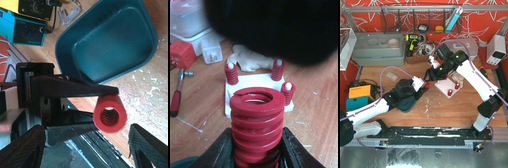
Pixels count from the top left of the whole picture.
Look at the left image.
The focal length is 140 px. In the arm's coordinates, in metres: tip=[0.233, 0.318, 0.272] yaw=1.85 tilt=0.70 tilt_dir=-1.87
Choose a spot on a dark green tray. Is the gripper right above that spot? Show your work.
Dark green tray: at (150, 42)
Spot straight below the gripper: (108, 116)
Error right in the image ≈ -0.012 m (measured parallel to the ground, though from here the point appears right of the landing spot)
Error up in the image ≈ 0.099 m
Image right, in the arm's axes = (cos(yaw), sin(yaw)) = (cos(1.85), sin(1.85)) = (-0.276, 0.961)
Image up, in the arm's axes = (-sin(yaw), cos(yaw)) = (-0.961, -0.276)
Move = error right × image right + error up × image up = -0.012 × (-0.276, 0.961) + 0.099 × (-0.961, -0.276) = (-0.092, -0.039) m
Goal = tip + move = (0.233, 0.318) + (-0.092, -0.039) = (0.141, 0.279) m
Length of the move = √((-0.092)² + (-0.039)²) = 0.100 m
Lined up (within 0.02 m)? 0.100 ≥ 0.02, so no
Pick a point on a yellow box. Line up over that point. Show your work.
Yellow box: at (23, 8)
Spot straight below the gripper: (108, 116)
Error right in the image ≈ -0.329 m
Error up in the image ≈ 0.215 m
Image right, in the arm's axes = (cos(yaw), sin(yaw)) = (cos(1.85), sin(1.85)) = (-0.276, 0.961)
Image up, in the arm's axes = (-sin(yaw), cos(yaw)) = (-0.961, -0.276)
Move = error right × image right + error up × image up = -0.329 × (-0.276, 0.961) + 0.215 × (-0.961, -0.276) = (-0.116, -0.376) m
Goal = tip + move = (0.233, 0.318) + (-0.116, -0.376) = (0.117, -0.058) m
Length of the move = √((-0.116)² + (-0.376)²) = 0.393 m
Lined up before the move (within 0.02 m)? 0.393 ≥ 0.02, so no
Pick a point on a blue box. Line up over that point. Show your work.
Blue box: at (17, 29)
Spot straight below the gripper: (108, 116)
Error right in the image ≈ -0.370 m
Error up in the image ≈ 0.163 m
Image right, in the arm's axes = (cos(yaw), sin(yaw)) = (cos(1.85), sin(1.85)) = (-0.276, 0.961)
Image up, in the arm's axes = (-sin(yaw), cos(yaw)) = (-0.961, -0.276)
Move = error right × image right + error up × image up = -0.370 × (-0.276, 0.961) + 0.163 × (-0.961, -0.276) = (-0.055, -0.401) m
Goal = tip + move = (0.233, 0.318) + (-0.055, -0.401) = (0.178, -0.083) m
Length of the move = √((-0.055)² + (-0.401)²) = 0.405 m
Lined up before the move (within 0.02 m)? 0.405 ≥ 0.02, so no
